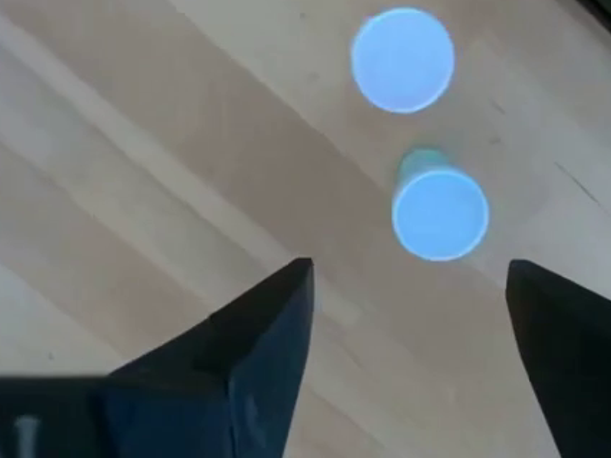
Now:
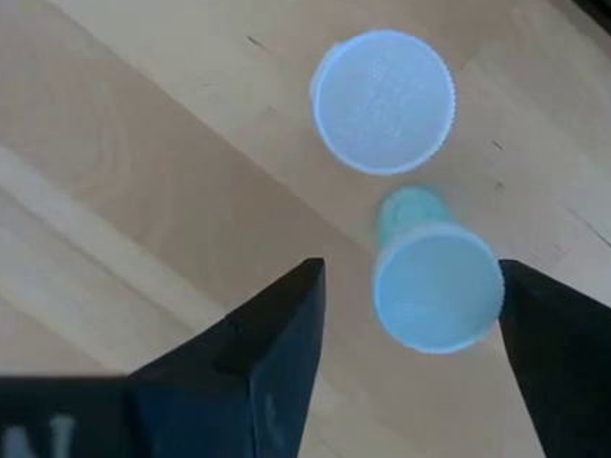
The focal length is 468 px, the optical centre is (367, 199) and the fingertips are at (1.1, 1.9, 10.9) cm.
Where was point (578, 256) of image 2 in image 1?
[558, 198]
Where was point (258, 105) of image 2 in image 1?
[306, 70]
